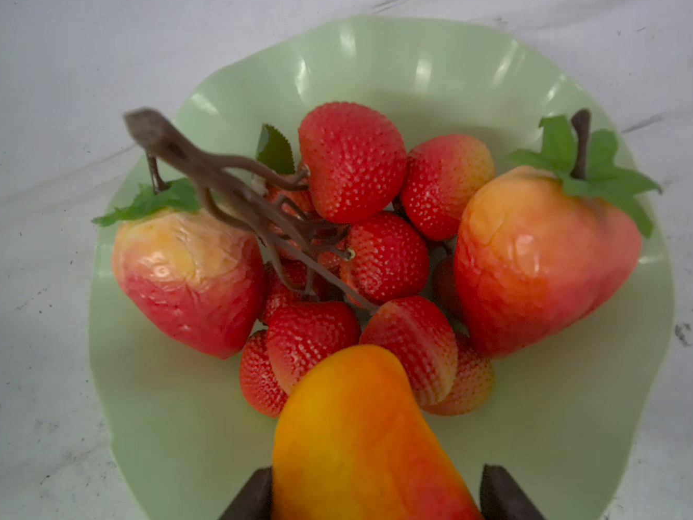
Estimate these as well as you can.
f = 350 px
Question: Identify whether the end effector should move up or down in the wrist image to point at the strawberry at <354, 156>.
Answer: up

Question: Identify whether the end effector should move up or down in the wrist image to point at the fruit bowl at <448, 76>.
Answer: up

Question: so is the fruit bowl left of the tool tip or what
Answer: nope

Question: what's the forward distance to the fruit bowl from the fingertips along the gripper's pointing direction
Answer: 12.7 centimetres

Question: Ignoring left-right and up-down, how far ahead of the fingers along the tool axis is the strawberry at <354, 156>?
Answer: 6.0 centimetres

